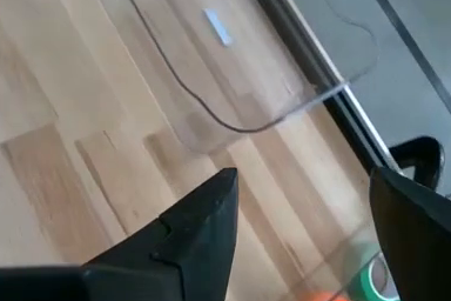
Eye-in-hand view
left or right the green roll at (375, 294) ... right
the green roll at (375, 294) depth ... 33 cm
